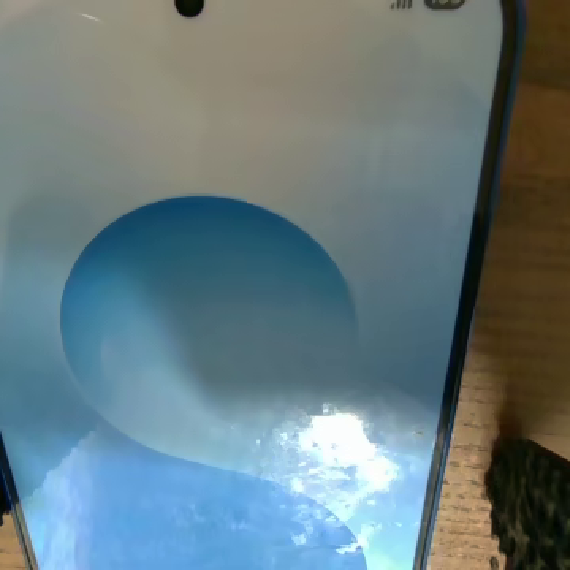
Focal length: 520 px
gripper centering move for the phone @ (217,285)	Left 0.4 centimeters, then up 4.0 centimeters
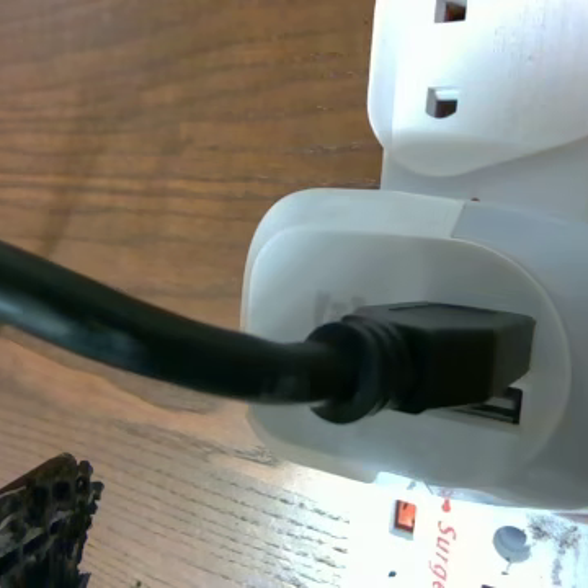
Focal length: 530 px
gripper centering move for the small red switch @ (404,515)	Right 1.6 centimeters, then down 2.2 centimeters
